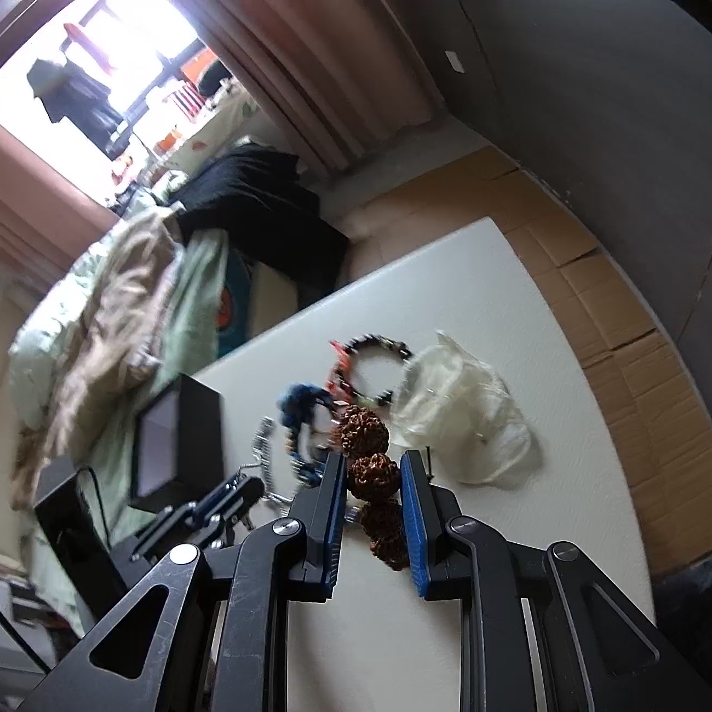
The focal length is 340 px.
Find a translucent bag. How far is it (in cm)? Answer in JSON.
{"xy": [452, 404], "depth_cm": 19.1}
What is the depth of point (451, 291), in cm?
24.5
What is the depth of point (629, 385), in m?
0.51
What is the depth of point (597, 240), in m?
0.65
